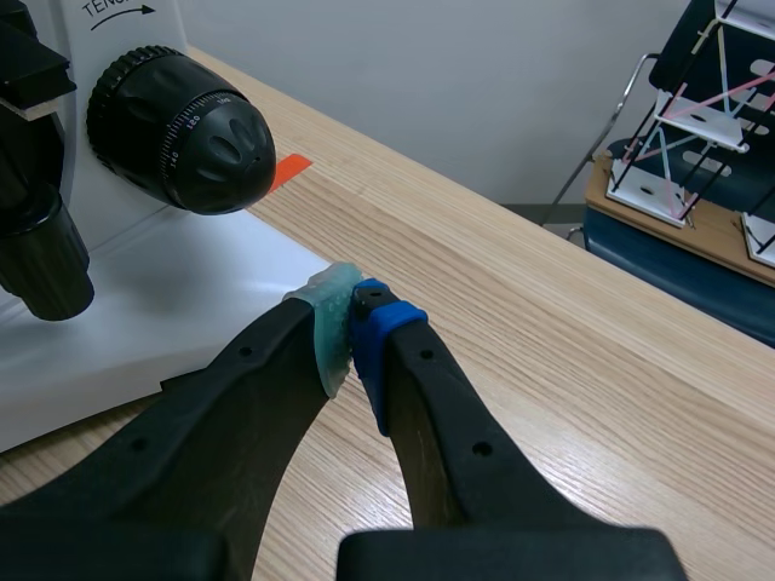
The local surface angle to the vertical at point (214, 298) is 69 deg.
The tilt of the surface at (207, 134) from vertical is 50 deg.
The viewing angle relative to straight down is 40 deg.
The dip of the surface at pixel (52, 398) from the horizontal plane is 85 deg.
